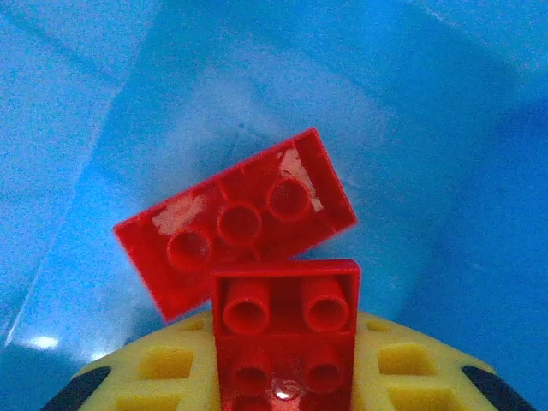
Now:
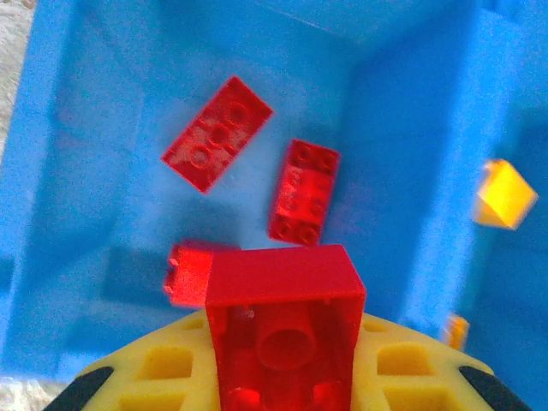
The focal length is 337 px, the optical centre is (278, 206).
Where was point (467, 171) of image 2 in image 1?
out of view
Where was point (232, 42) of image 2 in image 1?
[313, 33]
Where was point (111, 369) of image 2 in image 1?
on the gripper
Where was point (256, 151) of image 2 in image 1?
hidden
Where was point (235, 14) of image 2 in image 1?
out of view
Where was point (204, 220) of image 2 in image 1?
hidden
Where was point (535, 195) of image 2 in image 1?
out of view
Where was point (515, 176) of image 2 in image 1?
out of view
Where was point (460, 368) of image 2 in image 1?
on the gripper
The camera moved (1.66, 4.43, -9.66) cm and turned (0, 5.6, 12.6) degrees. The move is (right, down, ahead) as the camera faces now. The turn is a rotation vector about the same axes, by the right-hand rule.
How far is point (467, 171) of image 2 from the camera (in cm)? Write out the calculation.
In image 1: out of view, so can't triangulate
Depth ~ 13.0 cm
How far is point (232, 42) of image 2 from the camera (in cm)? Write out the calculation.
In image 1: (313, 33)
Lens distortion: small
Without the rotation = (313, 33) rotated by (0, -5.6, -12.6) degrees = (242, 33)
Shift in x = 242 - 232 = 10 px
Pixels from centre = 242 - 278 = -36 px
Depth = (focal length * move right - pixels from centre * move ahead) / shift = (337 * 1.66 - (-36) * (-9.66)) / 10 = (559.42 - 347.76) / 10 = 211.66 / 10 = 21.2 cm
